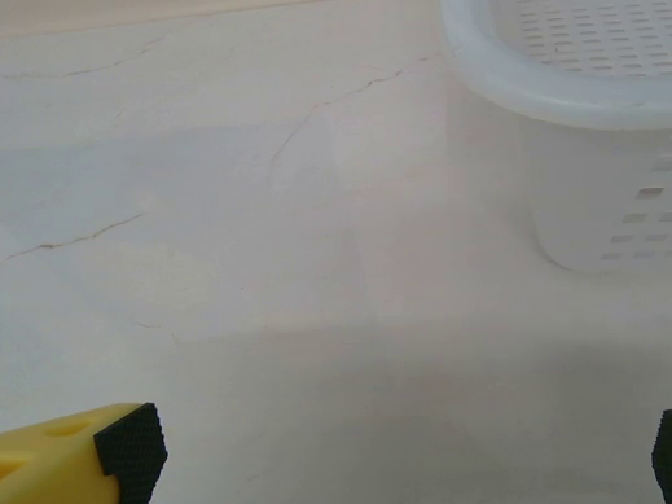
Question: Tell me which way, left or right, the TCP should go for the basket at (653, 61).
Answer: My answer: right.

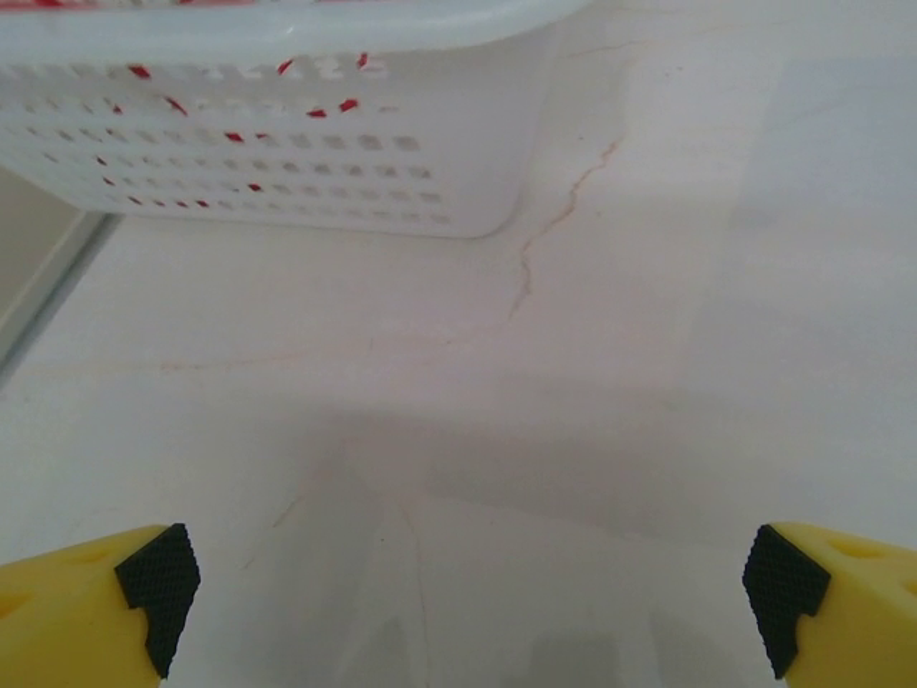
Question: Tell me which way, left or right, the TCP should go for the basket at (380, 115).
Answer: My answer: left.

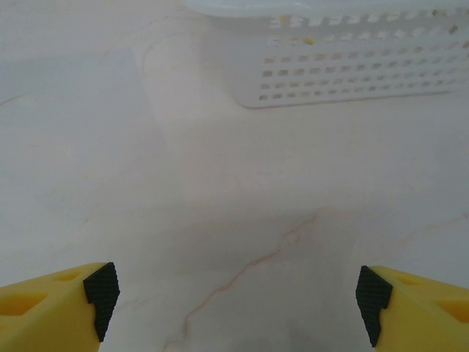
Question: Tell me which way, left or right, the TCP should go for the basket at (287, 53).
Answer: My answer: right.

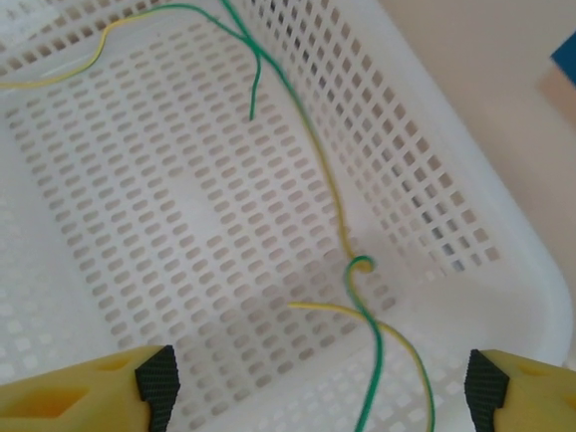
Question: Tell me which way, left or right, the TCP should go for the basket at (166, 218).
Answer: My answer: left.

